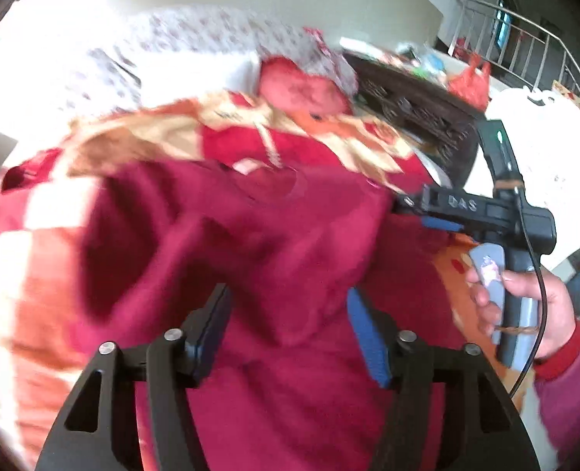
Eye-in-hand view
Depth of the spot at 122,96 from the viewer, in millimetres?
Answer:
Somewhere near 531 millimetres.
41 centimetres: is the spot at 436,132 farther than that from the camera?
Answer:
Yes
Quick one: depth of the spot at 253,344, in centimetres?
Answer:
17.4 centimetres or so.
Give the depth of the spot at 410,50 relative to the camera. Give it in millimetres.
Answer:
Maybe 1102 millimetres.
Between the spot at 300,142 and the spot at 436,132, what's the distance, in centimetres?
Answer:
Close to 82.0 centimetres.
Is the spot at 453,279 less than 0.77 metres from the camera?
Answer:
Yes
